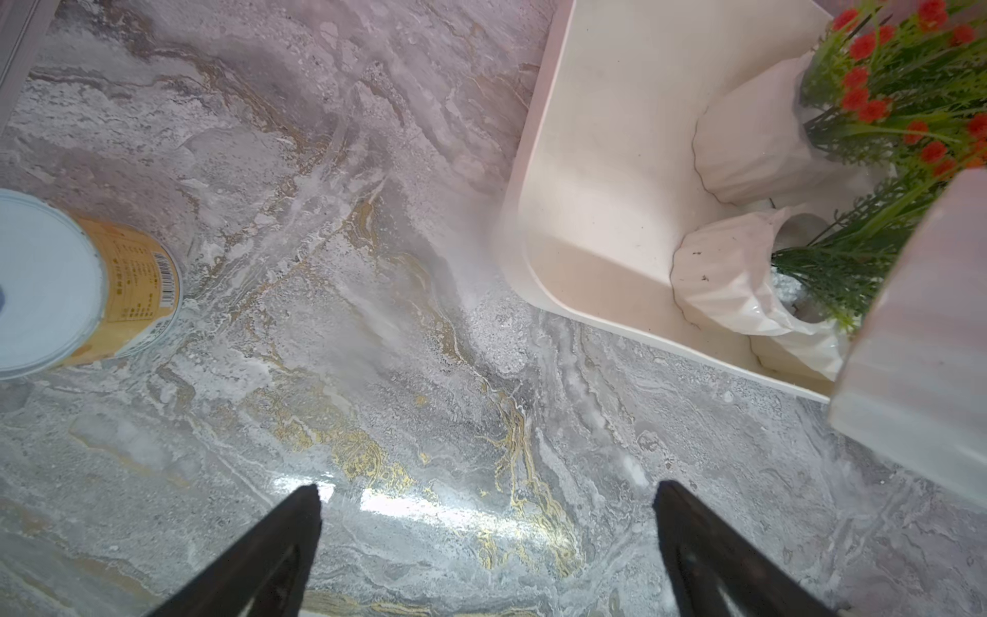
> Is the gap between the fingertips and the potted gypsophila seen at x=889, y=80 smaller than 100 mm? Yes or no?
No.
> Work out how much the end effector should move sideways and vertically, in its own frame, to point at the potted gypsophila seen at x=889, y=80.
203 mm right and 103 mm up.
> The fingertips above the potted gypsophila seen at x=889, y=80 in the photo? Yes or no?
No.
